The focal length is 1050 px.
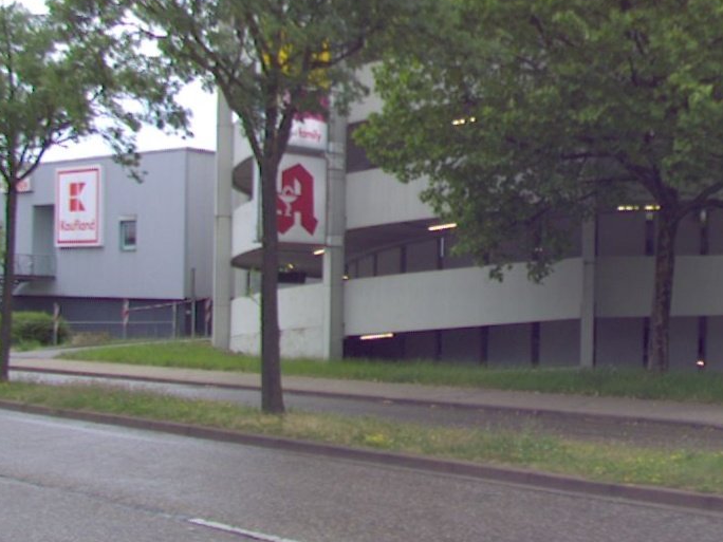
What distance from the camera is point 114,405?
1702 cm

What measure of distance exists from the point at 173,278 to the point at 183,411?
35966 mm

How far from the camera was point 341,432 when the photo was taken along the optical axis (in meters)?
13.3

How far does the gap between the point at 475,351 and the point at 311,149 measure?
7953 millimetres

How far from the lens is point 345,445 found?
12382 millimetres

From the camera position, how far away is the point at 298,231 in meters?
28.5

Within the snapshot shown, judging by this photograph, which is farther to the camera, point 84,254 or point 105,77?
point 84,254

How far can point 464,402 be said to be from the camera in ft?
65.6

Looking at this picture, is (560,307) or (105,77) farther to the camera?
(560,307)

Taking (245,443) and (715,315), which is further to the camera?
(715,315)

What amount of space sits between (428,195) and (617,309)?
6.51 m

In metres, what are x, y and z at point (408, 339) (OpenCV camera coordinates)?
(1.57, 2.13, 33.67)

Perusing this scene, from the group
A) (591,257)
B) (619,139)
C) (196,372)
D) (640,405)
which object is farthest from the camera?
(196,372)

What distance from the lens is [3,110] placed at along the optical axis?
19671 mm

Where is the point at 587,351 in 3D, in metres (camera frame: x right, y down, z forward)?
(6.69, 2.32, 30.48)

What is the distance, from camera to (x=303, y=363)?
27863 millimetres

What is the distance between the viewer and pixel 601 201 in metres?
23.1

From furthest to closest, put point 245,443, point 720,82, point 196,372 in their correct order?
point 196,372 > point 720,82 > point 245,443

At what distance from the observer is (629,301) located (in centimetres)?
2594

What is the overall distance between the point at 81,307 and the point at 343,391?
37.2m

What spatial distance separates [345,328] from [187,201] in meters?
23.6

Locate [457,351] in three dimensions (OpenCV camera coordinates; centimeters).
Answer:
(299, 242, 3229)

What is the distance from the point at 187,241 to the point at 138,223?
145 inches
